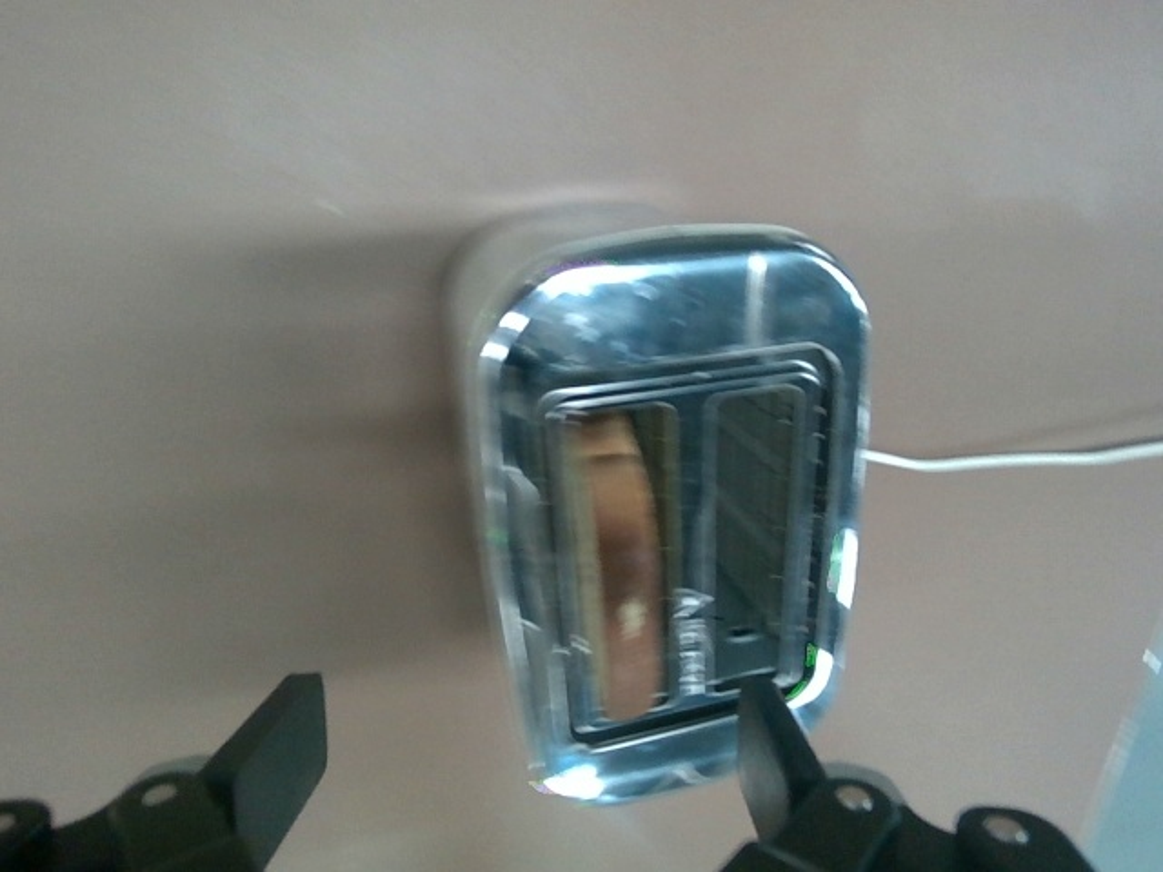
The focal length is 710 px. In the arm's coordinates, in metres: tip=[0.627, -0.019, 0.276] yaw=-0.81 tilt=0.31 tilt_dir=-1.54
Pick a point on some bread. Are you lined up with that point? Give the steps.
Bread: pixel (626, 545)
Where the gripper would land: (487, 511)
Gap right in the image ≈ 0.048 m
Gap up in the image ≈ -0.011 m
Image right, in the arm's axes = (cos(yaw), sin(yaw)) = (cos(-0.81), sin(-0.81)) = (0.689, -0.724)
Image up, in the arm's axes = (-sin(yaw), cos(yaw)) = (0.724, 0.689)
Move = gap right × image right + gap up × image up = 0.048 × (0.689, -0.724) + (-0.011) × (0.724, 0.689) = (0.025, -0.042) m
New position = tip + move = (0.627, -0.019) + (0.025, -0.042) = (0.652, -0.061) m
Length of the move = √(0.025² + (-0.042)²) = 0.049 m
Lined up (within 0.02 m)? 0.049 ≥ 0.02, so no
